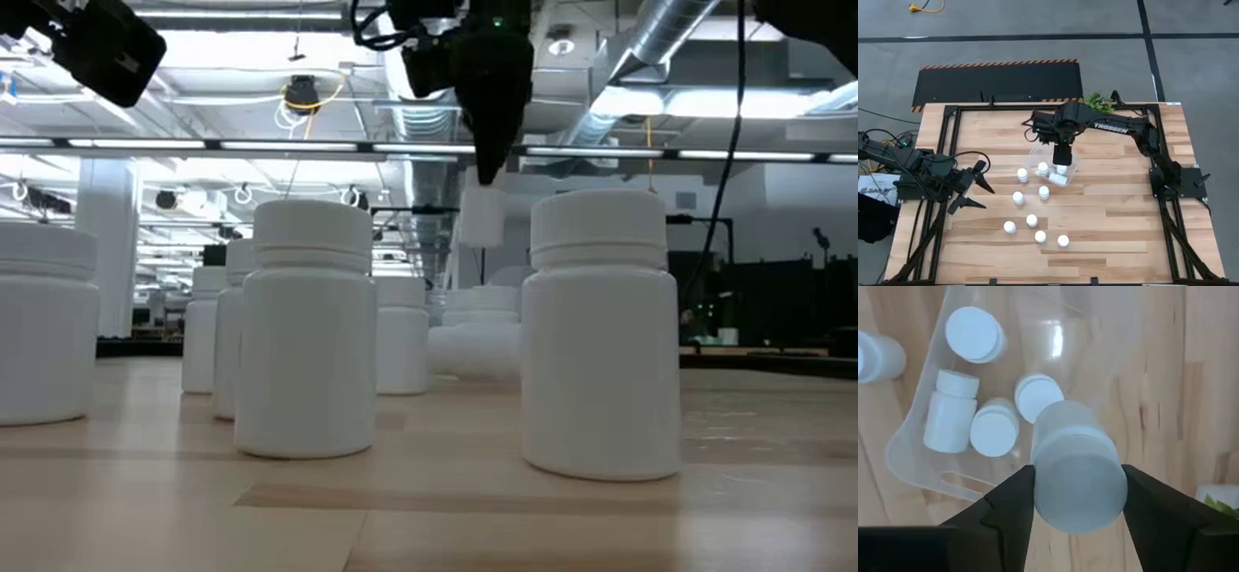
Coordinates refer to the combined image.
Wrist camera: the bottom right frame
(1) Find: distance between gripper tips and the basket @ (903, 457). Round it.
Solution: The separation between the fingertips and the basket @ (903, 457) measures 23 cm.
